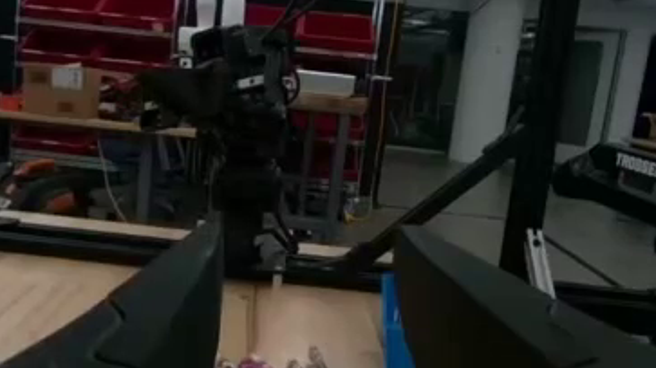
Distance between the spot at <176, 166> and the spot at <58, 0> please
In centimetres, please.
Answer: About 134.0 centimetres.
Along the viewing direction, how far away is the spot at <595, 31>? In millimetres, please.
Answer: About 4923 millimetres.
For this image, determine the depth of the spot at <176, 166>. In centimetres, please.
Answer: About 302.4 centimetres.
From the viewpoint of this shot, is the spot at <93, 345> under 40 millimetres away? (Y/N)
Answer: N.
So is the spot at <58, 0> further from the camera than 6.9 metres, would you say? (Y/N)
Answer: N.
